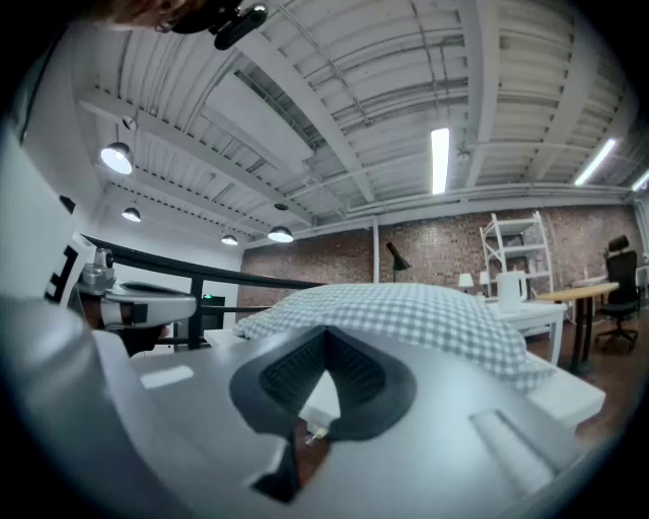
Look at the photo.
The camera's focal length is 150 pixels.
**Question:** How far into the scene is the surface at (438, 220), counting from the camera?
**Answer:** 8.7 feet

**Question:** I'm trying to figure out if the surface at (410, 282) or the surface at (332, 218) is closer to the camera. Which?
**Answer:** The surface at (410, 282)

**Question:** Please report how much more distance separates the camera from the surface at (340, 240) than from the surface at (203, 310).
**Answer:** 10.3 feet

